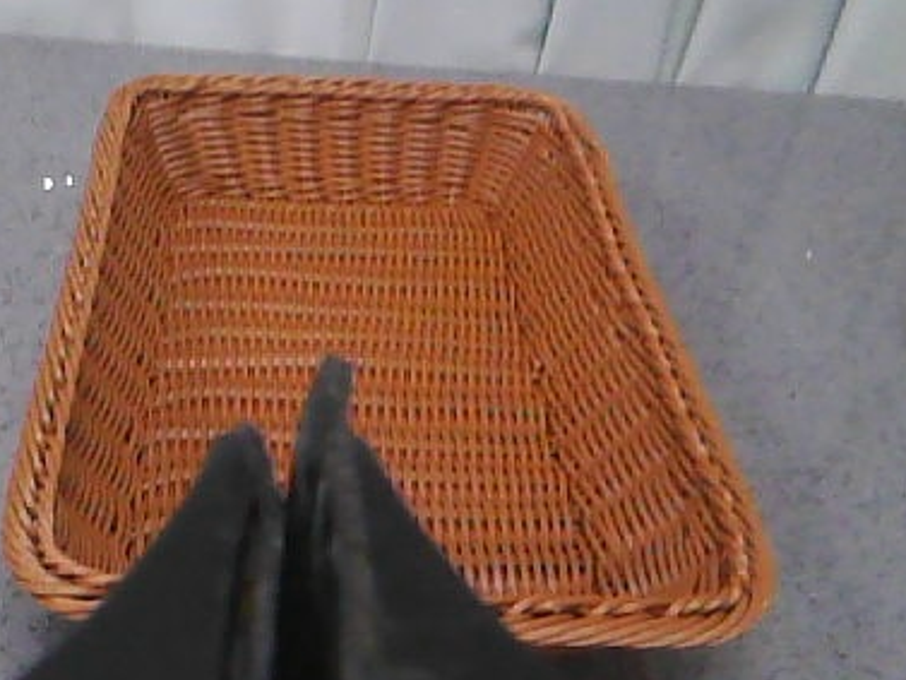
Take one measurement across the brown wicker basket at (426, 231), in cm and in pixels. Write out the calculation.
True size ≈ 24.3 cm
Edges: (49, 334), (695, 377)
Size in the image = √((695 - 49)² + (377 - 334)²) = 647 px
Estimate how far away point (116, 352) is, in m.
0.481
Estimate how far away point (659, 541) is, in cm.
41.8
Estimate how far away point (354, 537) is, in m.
0.093
